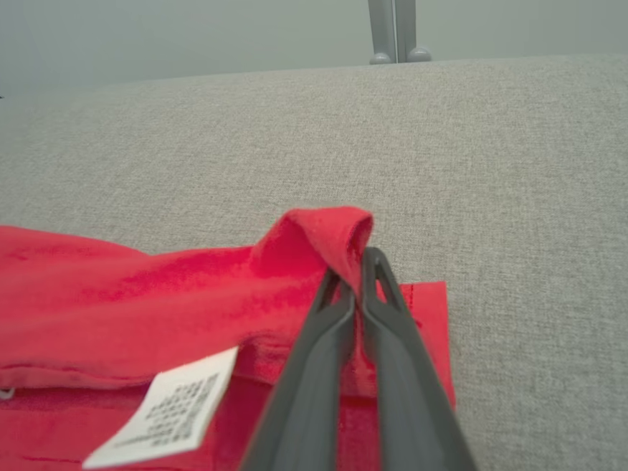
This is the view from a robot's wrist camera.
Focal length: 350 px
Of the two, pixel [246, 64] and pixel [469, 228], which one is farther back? Pixel [246, 64], it's more distant.
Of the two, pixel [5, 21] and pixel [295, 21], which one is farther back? Pixel [5, 21], it's more distant.
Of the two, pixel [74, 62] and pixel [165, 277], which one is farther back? Pixel [74, 62], it's more distant.
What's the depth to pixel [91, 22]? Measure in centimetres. Looks like 70.1 centimeters.
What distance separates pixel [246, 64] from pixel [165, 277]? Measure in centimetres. 63.2 centimeters or so.
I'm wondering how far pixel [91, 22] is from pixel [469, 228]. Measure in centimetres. The distance is about 84.5 centimeters.
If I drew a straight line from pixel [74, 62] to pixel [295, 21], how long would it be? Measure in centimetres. ~52.4 centimeters
